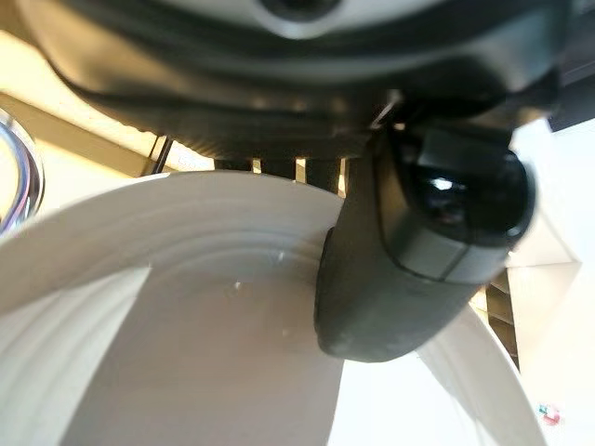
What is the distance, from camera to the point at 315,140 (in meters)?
0.07

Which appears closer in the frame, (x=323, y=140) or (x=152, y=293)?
(x=323, y=140)

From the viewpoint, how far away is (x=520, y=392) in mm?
105

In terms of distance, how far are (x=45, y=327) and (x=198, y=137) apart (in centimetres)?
7.3

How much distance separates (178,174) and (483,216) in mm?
81

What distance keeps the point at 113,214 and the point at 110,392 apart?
6.0 cm

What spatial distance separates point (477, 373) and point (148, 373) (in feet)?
0.41

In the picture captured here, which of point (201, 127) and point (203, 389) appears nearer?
point (201, 127)

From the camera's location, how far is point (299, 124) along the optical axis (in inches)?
2.38

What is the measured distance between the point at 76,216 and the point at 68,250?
10 mm

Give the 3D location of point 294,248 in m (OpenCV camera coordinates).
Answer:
(-0.006, 0.005, 0.109)

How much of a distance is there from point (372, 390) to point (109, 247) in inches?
4.06

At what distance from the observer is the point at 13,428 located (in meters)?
0.08

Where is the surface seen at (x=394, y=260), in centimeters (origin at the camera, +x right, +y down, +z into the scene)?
(1.6, 0.5, 5.2)

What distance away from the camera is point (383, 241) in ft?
0.17

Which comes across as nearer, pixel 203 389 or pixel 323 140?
pixel 323 140

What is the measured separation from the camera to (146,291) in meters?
0.10

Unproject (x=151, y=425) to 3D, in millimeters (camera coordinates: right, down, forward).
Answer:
(-53, 64, 96)

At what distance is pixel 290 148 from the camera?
2.86 inches

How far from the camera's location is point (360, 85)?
0.05 m

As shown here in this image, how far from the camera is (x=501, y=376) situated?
10.9 centimetres
